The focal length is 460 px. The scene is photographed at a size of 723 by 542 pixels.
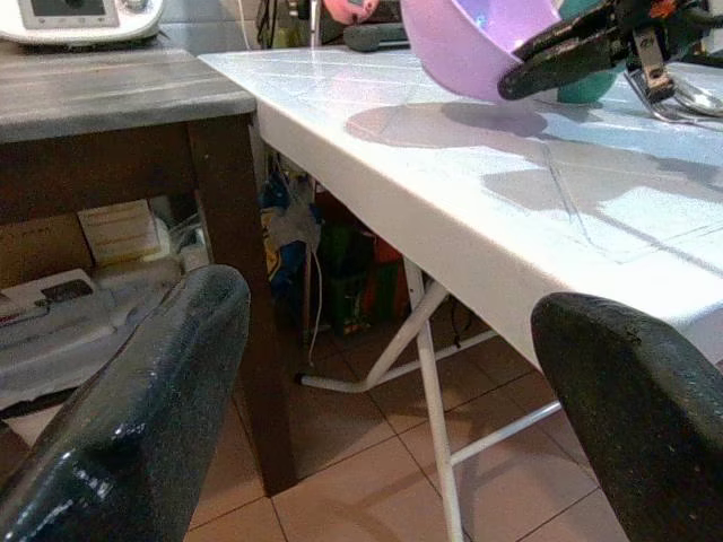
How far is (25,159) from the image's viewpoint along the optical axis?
0.408 m

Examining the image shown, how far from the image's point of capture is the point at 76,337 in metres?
0.816

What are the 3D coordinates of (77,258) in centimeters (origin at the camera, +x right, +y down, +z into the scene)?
(-58.4, -2.6, 92.0)

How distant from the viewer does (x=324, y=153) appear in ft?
1.103

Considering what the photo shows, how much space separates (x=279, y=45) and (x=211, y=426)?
982mm

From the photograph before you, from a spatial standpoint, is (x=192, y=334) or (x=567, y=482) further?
(x=567, y=482)

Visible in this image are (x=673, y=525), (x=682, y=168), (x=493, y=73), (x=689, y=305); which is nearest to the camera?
(x=673, y=525)

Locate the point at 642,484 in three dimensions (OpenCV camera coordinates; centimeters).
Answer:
(4.2, 3.2, 6.8)

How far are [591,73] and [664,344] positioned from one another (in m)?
0.252

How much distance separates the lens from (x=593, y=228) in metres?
0.200

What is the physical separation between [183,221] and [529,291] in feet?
3.421

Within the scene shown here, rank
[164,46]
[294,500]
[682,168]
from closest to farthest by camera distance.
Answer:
[682,168] < [164,46] < [294,500]

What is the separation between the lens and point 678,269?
0.557 ft

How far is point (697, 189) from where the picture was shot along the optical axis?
239mm

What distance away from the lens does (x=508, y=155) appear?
0.930ft

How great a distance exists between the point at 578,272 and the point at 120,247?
1009 millimetres

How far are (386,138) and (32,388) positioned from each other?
29.94 inches

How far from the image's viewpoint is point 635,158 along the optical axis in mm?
279

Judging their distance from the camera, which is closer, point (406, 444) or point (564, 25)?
point (564, 25)

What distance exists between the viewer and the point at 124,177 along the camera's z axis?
0.457 m

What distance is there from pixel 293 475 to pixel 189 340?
34.56 inches

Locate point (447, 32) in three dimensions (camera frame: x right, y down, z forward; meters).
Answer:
(0.053, -0.152, 0.288)

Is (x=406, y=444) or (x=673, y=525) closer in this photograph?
(x=673, y=525)
